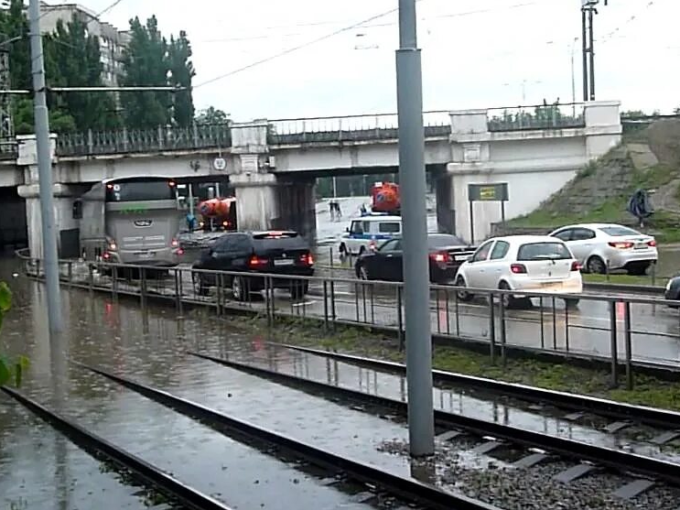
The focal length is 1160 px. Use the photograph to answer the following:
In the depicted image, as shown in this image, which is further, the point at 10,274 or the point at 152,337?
the point at 10,274

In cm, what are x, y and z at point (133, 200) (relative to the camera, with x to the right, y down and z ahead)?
(-744, -194, 4139)

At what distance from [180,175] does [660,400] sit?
1683 inches

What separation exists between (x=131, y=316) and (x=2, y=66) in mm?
31415

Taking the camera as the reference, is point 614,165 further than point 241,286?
Yes

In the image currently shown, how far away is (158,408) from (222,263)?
53.6 feet

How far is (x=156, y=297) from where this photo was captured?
30865mm

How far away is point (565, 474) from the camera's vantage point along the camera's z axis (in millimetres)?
10601

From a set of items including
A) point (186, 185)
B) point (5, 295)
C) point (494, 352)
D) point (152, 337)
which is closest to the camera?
point (5, 295)

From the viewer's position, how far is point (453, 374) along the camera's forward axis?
53.0 ft

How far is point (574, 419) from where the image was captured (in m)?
13.2

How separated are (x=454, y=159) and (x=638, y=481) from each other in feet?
130

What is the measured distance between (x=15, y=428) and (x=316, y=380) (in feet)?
15.1

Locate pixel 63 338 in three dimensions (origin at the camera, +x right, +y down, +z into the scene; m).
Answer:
(-5.69, 1.72, 23.59)

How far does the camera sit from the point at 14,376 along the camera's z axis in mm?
3558

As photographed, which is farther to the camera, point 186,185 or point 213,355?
point 186,185

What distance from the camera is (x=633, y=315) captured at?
49.3ft

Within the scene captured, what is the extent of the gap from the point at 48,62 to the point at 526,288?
6094cm

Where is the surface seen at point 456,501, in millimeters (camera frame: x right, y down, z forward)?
(931, 1978, 9381)

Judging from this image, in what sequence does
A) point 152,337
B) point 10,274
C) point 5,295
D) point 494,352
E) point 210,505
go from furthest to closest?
point 10,274
point 152,337
point 494,352
point 210,505
point 5,295

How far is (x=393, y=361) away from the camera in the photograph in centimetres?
1850

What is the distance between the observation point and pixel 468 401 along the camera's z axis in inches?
581

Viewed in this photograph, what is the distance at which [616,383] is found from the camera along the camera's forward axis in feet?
49.1
